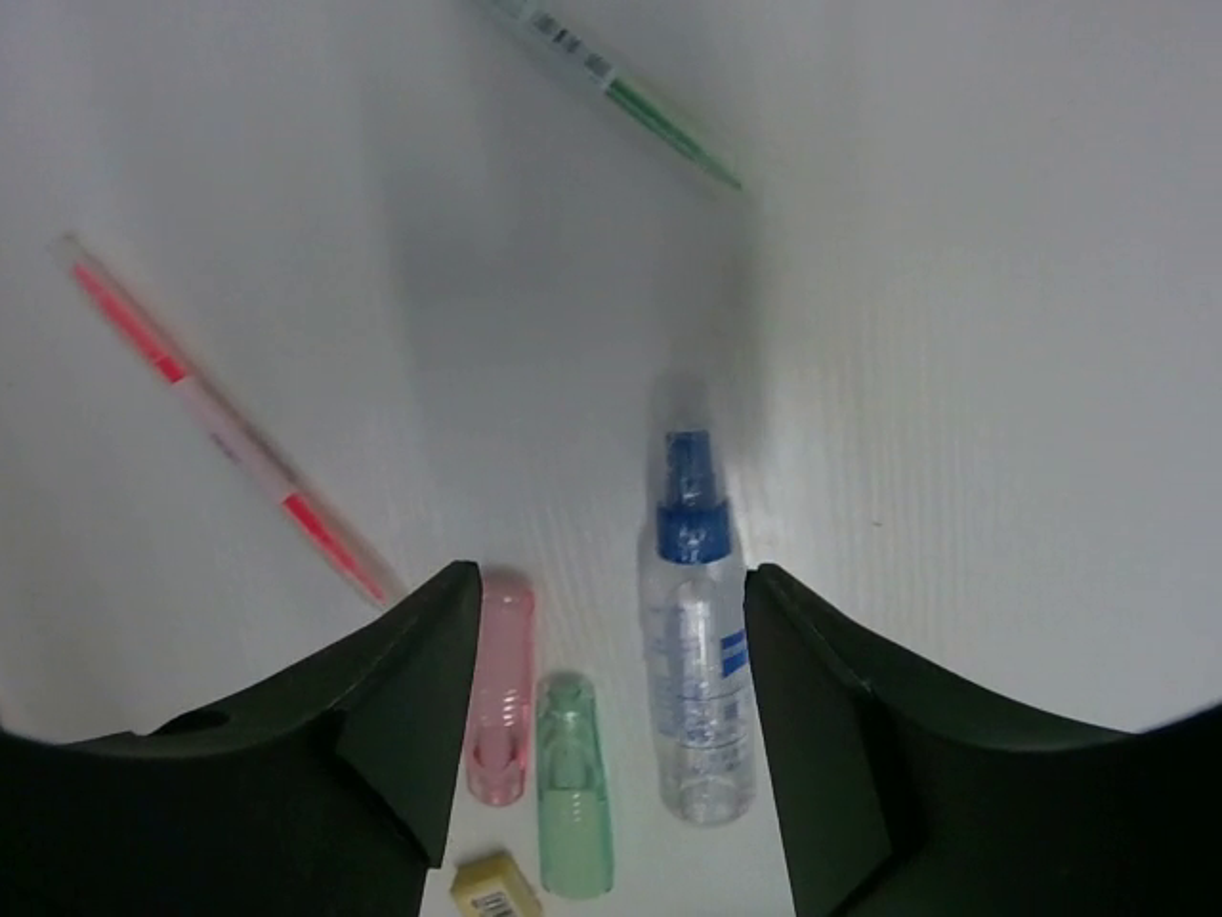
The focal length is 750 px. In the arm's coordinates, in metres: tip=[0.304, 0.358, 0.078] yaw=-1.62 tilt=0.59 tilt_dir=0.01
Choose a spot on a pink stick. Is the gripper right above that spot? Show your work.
Pink stick: pixel (501, 690)
Going straight down, the gripper lands at: (624, 458)
Error right in the image ≈ -0.041 m
Error up in the image ≈ -0.078 m
Image right, in the arm's axes = (cos(yaw), sin(yaw)) = (cos(-1.62), sin(-1.62)) = (-0.049, -0.999)
Image up, in the arm's axes = (-sin(yaw), cos(yaw)) = (0.999, -0.049)
Move = error right × image right + error up × image up = -0.041 × (-0.049, -0.999) + (-0.078) × (0.999, -0.049) = (-0.076, 0.045) m
New position = tip + move = (0.304, 0.358) + (-0.076, 0.045) = (0.228, 0.403) m
Length of the move = √((-0.076)² + 0.045²) = 0.088 m
Lined up (within 0.02 m)? 0.088 ≥ 0.02, so no
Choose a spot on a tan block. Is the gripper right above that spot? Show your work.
Tan block: pixel (499, 889)
Going straight down, the gripper lands at: (624, 458)
Error right in the image ≈ -0.045 m
Error up in the image ≈ -0.161 m
Image right, in the arm's axes = (cos(yaw), sin(yaw)) = (cos(-1.62), sin(-1.62)) = (-0.049, -0.999)
Image up, in the arm's axes = (-sin(yaw), cos(yaw)) = (0.999, -0.049)
Move = error right × image right + error up × image up = -0.045 × (-0.049, -0.999) + (-0.161) × (0.999, -0.049) = (-0.159, 0.053) m
New position = tip + move = (0.304, 0.358) + (-0.159, 0.053) = (0.145, 0.411) m
Length of the move = √((-0.159)² + 0.053²) = 0.168 m
Lined up (within 0.02 m)? 0.168 ≥ 0.02, so no
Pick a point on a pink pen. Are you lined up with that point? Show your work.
Pink pen: pixel (231, 449)
Going straight down, the gripper lands at: (624, 458)
Error right in the image ≈ -0.127 m
Error up in the image ≈ 0.002 m
Image right, in the arm's axes = (cos(yaw), sin(yaw)) = (cos(-1.62), sin(-1.62)) = (-0.049, -0.999)
Image up, in the arm's axes = (-sin(yaw), cos(yaw)) = (0.999, -0.049)
Move = error right × image right + error up × image up = -0.127 × (-0.049, -0.999) + 0.002 × (0.999, -0.049) = (0.008, 0.127) m
New position = tip + move = (0.304, 0.358) + (0.008, 0.127) = (0.312, 0.485) m
Length of the move = √(0.008² + 0.127²) = 0.127 m
Lined up (within 0.02 m)? 0.127 ≥ 0.02, so no
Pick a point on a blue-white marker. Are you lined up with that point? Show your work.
Blue-white marker: pixel (697, 669)
Going straight down, the gripper lands at: (624, 458)
Error right in the image ≈ 0.023 m
Error up in the image ≈ -0.058 m
Image right, in the arm's axes = (cos(yaw), sin(yaw)) = (cos(-1.62), sin(-1.62)) = (-0.049, -0.999)
Image up, in the arm's axes = (-sin(yaw), cos(yaw)) = (0.999, -0.049)
Move = error right × image right + error up × image up = 0.023 × (-0.049, -0.999) + (-0.058) × (0.999, -0.049) = (-0.059, -0.020) m
New position = tip + move = (0.304, 0.358) + (-0.059, -0.020) = (0.245, 0.338) m
Length of the move = √((-0.059)² + (-0.020)²) = 0.062 m
Lined up (within 0.02 m)? 0.062 ≥ 0.02, so no
